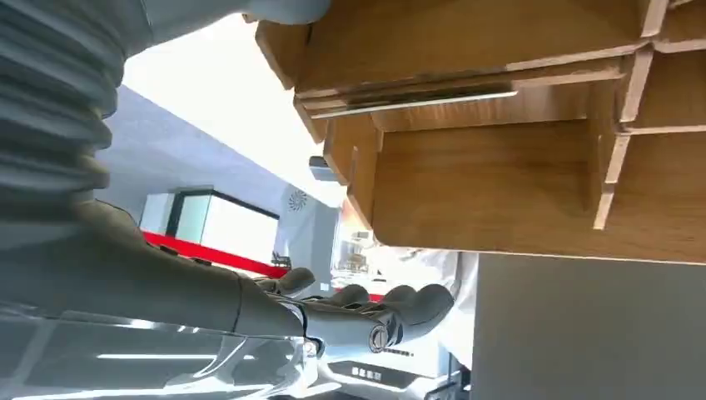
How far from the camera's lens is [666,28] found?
0.087 meters

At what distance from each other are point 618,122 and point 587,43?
0.095ft

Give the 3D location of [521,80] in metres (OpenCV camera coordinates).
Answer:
(0.050, -0.036, 0.106)

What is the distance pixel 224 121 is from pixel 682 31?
37.4 centimetres

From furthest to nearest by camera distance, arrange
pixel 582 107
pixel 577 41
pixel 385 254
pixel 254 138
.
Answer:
pixel 385 254 → pixel 254 138 → pixel 582 107 → pixel 577 41

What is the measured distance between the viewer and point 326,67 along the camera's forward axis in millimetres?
129

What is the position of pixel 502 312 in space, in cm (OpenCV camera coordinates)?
(11.7, 8.7, 28.2)

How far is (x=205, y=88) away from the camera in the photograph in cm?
32.8

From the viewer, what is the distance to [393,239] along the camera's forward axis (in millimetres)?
176

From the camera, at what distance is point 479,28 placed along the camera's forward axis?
0.360 ft

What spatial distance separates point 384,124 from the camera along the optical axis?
0.616 feet

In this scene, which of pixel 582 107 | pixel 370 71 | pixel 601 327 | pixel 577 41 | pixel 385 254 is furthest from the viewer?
pixel 385 254

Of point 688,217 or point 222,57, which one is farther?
point 222,57

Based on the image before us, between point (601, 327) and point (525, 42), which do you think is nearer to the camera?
point (525, 42)

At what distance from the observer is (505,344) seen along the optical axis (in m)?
0.269

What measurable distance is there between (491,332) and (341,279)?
0.259m

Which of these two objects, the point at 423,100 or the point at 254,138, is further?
the point at 254,138

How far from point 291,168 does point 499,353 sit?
34.4 centimetres

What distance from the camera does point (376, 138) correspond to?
19.2cm

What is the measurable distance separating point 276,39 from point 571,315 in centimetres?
27.3

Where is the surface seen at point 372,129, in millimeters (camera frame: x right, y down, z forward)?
(10, -38, 186)

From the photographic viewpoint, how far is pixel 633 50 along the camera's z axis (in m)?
0.091

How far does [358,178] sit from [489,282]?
0.185 metres
